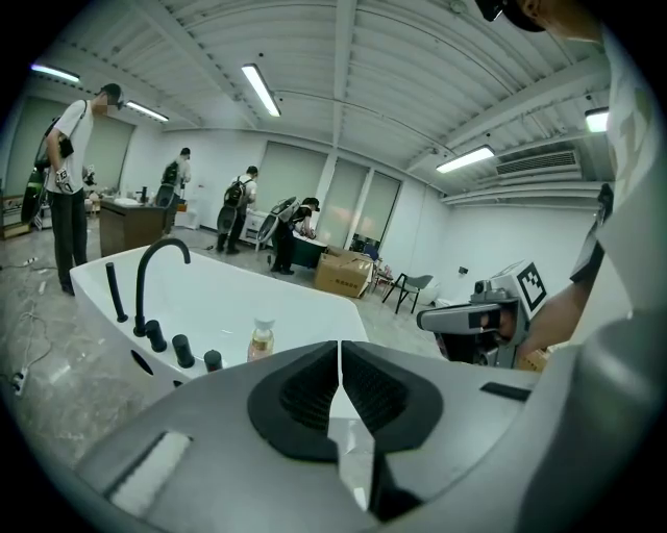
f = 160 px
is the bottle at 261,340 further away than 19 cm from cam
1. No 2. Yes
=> 2. Yes
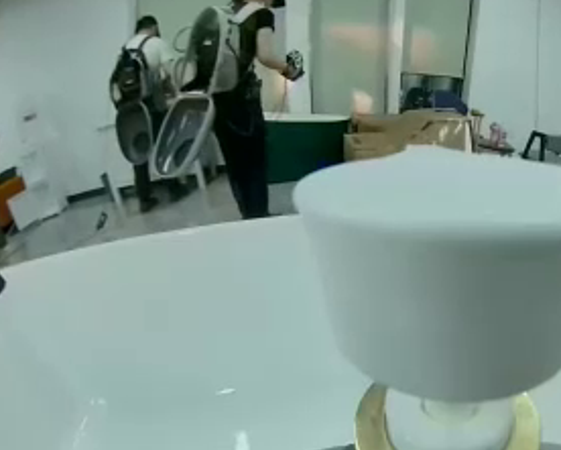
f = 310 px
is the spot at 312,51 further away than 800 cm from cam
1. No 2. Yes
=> 1. No
